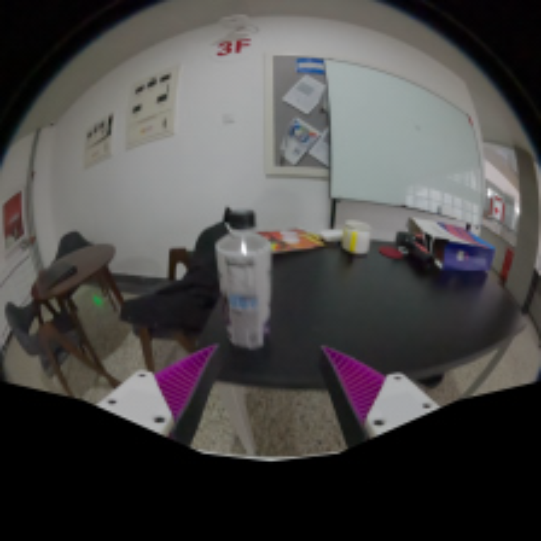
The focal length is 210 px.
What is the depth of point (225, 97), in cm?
110.2
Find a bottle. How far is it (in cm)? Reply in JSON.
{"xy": [242, 257], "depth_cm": 22.8}
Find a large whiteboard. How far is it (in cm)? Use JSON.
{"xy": [392, 141], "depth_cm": 80.8}
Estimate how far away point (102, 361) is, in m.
1.021
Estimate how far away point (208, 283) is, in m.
0.701
